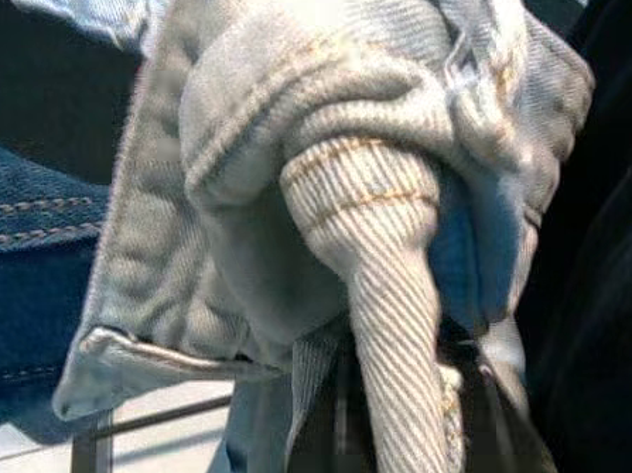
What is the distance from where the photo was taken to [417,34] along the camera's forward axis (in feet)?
0.252

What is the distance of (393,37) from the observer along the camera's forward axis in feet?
0.245

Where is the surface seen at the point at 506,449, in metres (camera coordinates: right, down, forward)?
(0.023, 0.026, 0.067)

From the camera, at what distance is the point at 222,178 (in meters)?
0.079

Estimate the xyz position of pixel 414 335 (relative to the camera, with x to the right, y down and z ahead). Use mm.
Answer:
(11, 11, 64)

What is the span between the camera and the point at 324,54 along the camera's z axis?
0.070m

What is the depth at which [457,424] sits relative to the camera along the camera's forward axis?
2.72 inches

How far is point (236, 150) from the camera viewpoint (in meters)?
0.075

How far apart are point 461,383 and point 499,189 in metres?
0.026

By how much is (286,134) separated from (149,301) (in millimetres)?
61

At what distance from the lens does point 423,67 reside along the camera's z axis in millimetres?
74

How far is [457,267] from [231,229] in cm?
3.4

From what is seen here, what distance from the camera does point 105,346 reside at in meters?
0.121

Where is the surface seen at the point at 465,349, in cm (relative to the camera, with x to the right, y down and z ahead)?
(2.2, 1.7, 8.2)

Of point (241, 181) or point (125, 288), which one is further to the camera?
point (125, 288)

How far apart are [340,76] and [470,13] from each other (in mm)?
23

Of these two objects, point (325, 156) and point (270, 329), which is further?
point (270, 329)

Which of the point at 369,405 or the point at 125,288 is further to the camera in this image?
the point at 125,288

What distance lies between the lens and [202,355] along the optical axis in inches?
4.80
